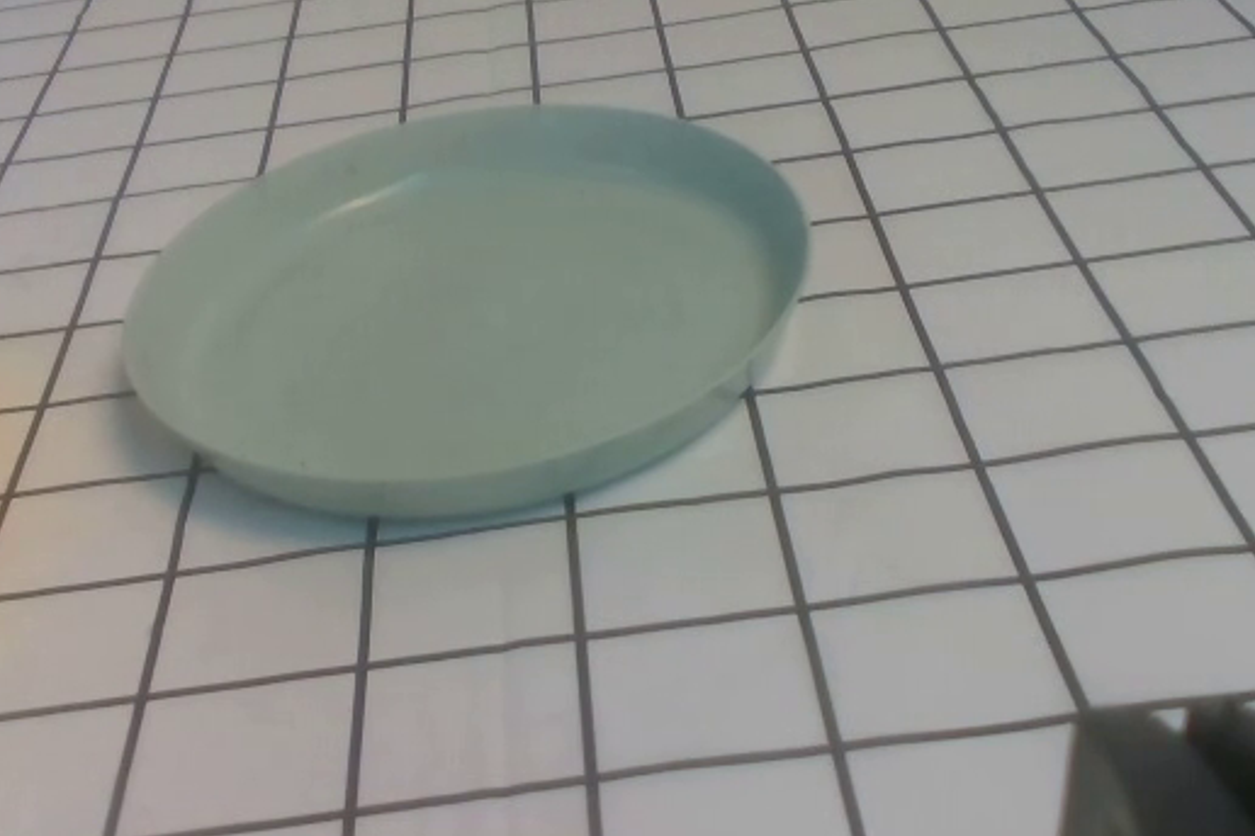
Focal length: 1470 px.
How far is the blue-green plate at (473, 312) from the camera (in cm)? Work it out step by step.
Physical size: about 18.3 cm
Edge pixels: (128, 366), (806, 262)
Size in pixels = sqrt((806 - 128)^2 + (366 - 262)^2) = 686 px
Depth = focal length * physical size / size in pixels = 1470 * 18.3 / 686 = 39.2 cm
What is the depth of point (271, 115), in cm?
54.5
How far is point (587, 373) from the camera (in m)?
0.391
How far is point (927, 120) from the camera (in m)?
0.482
